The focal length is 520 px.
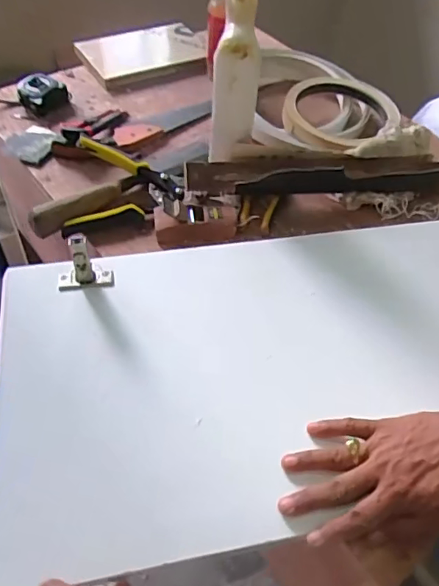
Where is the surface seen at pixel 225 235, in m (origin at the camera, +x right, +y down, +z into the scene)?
(0.008, -0.078, 0.701)

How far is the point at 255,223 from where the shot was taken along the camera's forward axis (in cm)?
71.1

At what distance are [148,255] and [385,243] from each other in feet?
1.024

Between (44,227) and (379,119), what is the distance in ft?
1.974

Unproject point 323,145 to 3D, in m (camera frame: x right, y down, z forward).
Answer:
(0.159, -0.226, 0.798)

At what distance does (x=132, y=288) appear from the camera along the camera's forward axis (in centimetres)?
61.8

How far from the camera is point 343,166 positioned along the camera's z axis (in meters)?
0.752

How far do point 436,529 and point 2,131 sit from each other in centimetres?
82.0

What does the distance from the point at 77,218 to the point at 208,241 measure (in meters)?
0.174

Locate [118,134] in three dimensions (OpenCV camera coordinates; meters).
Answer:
(-0.160, -0.250, 0.827)

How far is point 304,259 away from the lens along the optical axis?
659 millimetres

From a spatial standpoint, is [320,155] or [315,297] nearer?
[315,297]

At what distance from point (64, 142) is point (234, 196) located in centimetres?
28.1

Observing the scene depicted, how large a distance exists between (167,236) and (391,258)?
0.968 feet

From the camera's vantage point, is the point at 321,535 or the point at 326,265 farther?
the point at 326,265

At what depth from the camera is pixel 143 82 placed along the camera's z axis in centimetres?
97.6

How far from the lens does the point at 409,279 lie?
66.8 cm

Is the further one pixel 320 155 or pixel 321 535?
pixel 320 155

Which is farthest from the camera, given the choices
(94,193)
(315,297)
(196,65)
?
(196,65)

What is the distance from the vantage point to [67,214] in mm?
690

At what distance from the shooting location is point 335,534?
17.32 inches

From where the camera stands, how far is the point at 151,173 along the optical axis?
744 millimetres

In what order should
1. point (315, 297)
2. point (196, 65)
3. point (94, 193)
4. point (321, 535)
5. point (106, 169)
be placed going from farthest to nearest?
point (196, 65)
point (106, 169)
point (94, 193)
point (315, 297)
point (321, 535)
